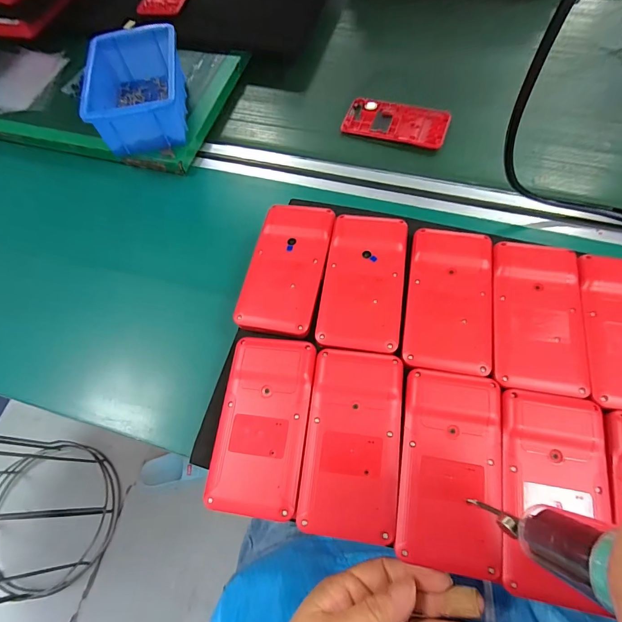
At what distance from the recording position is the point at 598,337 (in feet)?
0.827

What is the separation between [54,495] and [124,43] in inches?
47.07

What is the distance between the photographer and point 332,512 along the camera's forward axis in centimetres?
21.4

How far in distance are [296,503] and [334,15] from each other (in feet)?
2.333

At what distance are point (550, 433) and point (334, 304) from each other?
0.168 metres

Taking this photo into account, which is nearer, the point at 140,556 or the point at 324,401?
the point at 324,401

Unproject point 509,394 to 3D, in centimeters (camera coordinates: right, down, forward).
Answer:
(13.3, 5.8, 23.7)

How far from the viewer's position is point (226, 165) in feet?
1.414

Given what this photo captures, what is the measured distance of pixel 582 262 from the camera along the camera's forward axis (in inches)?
10.98

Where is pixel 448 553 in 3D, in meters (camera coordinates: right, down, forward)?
(0.082, 0.145, 0.203)

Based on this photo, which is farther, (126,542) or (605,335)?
(126,542)

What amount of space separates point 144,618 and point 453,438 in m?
1.086

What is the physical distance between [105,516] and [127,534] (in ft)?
0.260

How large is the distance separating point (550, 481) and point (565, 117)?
488 mm

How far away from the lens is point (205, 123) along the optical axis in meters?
0.451

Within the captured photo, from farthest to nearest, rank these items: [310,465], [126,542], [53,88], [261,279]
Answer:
[126,542], [53,88], [261,279], [310,465]

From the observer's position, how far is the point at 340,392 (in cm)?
24.5

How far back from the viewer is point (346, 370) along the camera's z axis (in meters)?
0.251

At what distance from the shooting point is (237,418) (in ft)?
0.810

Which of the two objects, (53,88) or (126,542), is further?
(126,542)

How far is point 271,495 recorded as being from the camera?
0.222 metres

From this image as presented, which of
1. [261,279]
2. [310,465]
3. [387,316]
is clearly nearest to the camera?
[310,465]

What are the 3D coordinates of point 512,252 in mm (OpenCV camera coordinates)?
(158, -45, 284)
